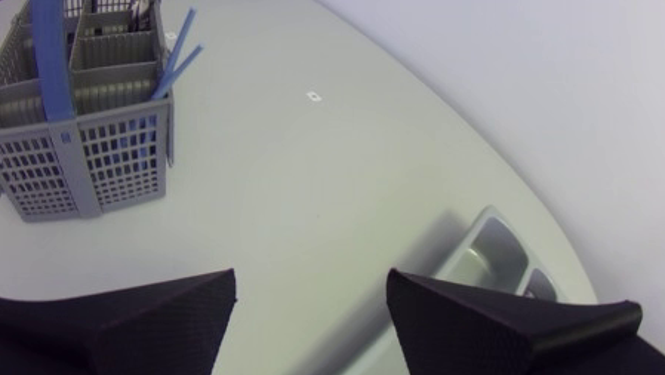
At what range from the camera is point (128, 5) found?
0.266 metres

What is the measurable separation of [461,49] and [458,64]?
0.095 ft

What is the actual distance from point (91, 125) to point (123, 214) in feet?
0.364

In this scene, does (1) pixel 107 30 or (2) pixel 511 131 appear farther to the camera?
(2) pixel 511 131

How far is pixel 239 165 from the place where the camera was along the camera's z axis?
33.2 centimetres

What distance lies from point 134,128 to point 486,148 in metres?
0.546

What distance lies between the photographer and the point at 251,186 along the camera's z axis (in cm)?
32.3

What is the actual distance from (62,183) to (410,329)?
250 millimetres

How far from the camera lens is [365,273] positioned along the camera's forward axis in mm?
314

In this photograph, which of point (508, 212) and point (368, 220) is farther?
point (508, 212)

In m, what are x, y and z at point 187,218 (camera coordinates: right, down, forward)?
(-0.127, 0.027, 0.276)

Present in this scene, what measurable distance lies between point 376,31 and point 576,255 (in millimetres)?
592

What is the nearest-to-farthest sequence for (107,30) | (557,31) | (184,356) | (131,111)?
(184,356) < (131,111) < (107,30) < (557,31)

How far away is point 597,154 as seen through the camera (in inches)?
17.70

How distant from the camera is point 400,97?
0.535 metres

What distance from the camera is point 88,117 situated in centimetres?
16.1

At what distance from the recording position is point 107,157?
19.8 cm

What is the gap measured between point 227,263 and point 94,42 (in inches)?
8.71

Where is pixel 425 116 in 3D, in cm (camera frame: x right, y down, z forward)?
(15.3, -11.6, 53.0)

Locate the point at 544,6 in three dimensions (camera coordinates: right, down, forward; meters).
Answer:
(0.350, -0.294, 0.412)

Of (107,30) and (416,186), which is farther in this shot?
(416,186)

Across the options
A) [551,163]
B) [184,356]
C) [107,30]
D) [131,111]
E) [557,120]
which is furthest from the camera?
[551,163]

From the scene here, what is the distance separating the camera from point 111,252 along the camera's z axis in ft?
0.750
